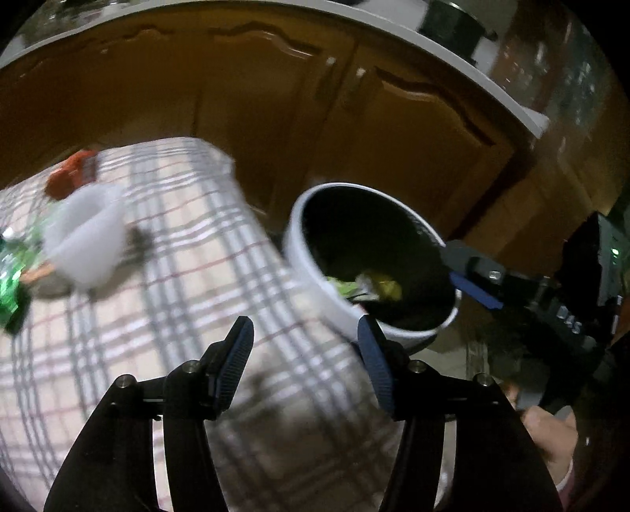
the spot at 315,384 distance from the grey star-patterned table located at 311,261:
grey star-patterned table not found
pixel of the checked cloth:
189,284
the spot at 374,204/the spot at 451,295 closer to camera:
the spot at 451,295
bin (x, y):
311,272
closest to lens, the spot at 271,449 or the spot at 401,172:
the spot at 271,449
